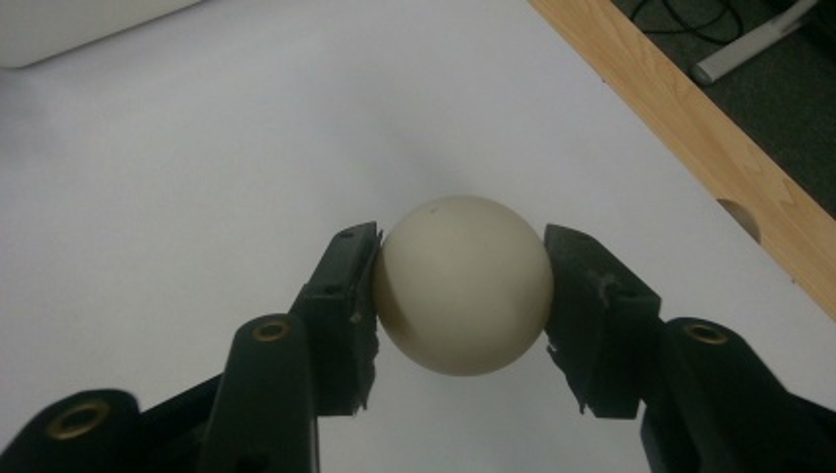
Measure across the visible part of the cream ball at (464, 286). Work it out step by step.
Real size ≈ 3.7 cm
Edges: (377, 264), (547, 307)
Size in pixels = √((547 − 377)² + (307 − 264)²) = 175 px
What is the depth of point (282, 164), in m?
0.283
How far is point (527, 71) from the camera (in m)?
0.341
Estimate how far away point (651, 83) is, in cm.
37.8
